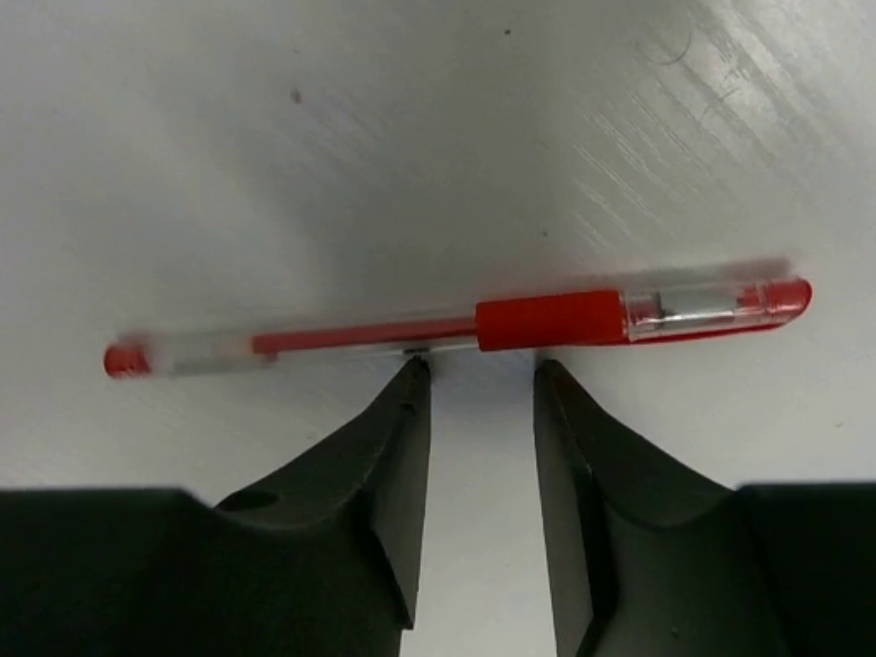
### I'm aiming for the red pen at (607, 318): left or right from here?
right

